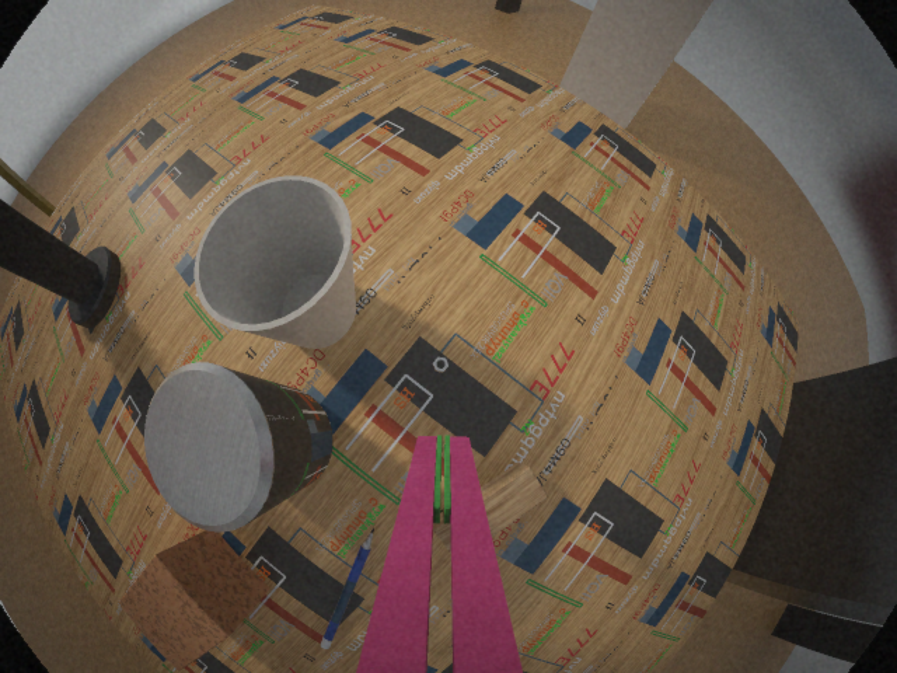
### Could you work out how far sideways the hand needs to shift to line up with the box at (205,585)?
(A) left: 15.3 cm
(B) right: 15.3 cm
A

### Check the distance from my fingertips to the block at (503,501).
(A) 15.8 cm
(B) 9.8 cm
B

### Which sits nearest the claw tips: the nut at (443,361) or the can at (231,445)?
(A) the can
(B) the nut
A

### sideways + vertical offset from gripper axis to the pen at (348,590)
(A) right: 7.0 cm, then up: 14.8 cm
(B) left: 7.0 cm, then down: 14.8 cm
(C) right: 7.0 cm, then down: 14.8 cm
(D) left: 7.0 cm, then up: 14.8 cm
B

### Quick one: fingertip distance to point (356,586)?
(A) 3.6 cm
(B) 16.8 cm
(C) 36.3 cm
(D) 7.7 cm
B

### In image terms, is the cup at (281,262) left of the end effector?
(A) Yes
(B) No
A

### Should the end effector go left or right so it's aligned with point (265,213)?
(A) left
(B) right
A

